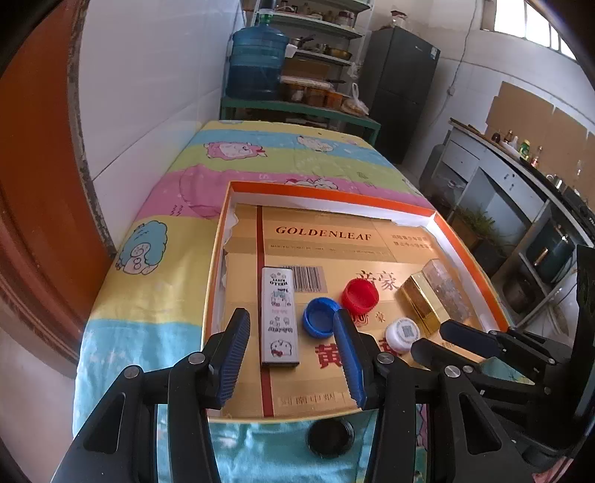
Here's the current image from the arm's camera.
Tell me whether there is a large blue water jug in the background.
Yes, a large blue water jug stands in the background.
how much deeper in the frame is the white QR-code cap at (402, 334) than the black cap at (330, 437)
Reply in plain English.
Estimated 0.055 m.
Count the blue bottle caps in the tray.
There is one blue bottle cap in the tray.
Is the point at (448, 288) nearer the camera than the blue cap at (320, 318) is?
Nope
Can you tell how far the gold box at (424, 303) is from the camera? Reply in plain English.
That's 0.186 m.
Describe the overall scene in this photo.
A table covered with a colorful striped cartoon cloth holds a shallow box containing bottle caps and a few small packages, with black gripper fingers reaching in from the bottom of the view. Behind it is a kitchen-like room with a water jug, shelves of cookware, a dark refrigerator and a counter along the right side.
